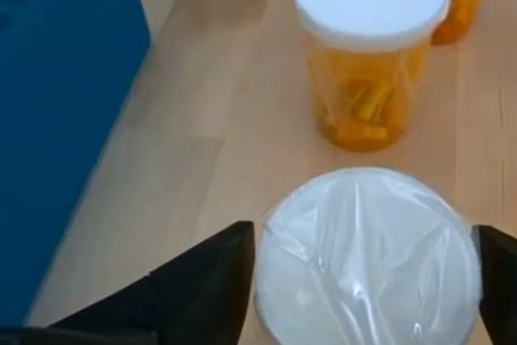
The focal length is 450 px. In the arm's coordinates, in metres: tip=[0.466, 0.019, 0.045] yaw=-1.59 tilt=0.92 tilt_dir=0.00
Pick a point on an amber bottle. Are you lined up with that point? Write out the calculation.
Amber bottle: pixel (369, 279)
Going straight down, the gripper lands at: (364, 248)
Offset right in the picture ~ 0.000 m
Offset up in the picture ~ -0.013 m
Picture right, in the arm's axes = (cos(yaw), sin(yaw)) = (cos(-1.59), sin(-1.59)) = (-0.019, -1.000)
Picture up, in the arm's axes = (-sin(yaw), cos(yaw)) = (1.000, -0.019)
Move = offset right * picture right + offset up * picture up = 0.000 * (-0.019, -1.000) + (-0.013) * (1.000, -0.019) = (-0.013, 0.000) m
Target = tip + move = (0.466, 0.019) + (-0.013, 0.000) = (0.453, 0.019) m
Length of the move = sqrt((-0.013)**2 + 0.000**2) = 0.013 m
Lined up (within 0.02 m)? 0.013 < 0.02, so yes
